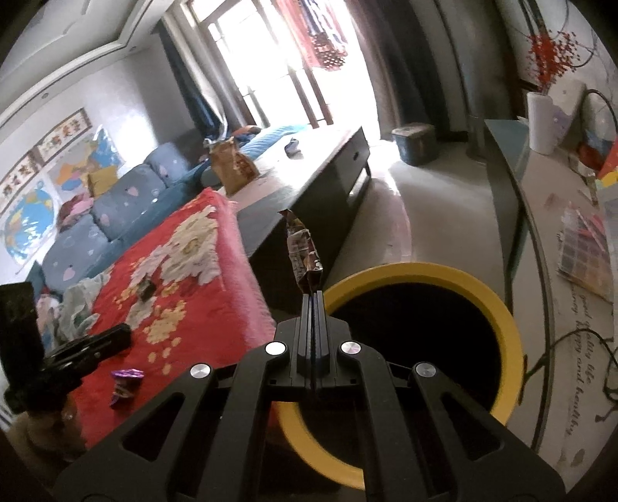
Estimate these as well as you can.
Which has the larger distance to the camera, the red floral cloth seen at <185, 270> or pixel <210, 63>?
It's pixel <210, 63>.
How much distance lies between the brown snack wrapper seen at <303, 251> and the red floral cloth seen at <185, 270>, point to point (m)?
They're about 0.333 meters apart.
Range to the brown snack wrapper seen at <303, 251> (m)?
Maybe 0.128 meters.
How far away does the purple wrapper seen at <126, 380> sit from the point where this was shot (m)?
Depth: 0.224 meters.
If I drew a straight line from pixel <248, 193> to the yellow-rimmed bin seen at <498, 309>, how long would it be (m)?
0.998 meters or so.
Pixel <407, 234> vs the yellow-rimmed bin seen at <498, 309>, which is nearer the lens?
Looks like the yellow-rimmed bin seen at <498, 309>.
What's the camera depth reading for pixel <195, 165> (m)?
It's 2.683 meters away.
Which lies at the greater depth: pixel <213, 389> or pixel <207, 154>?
pixel <207, 154>
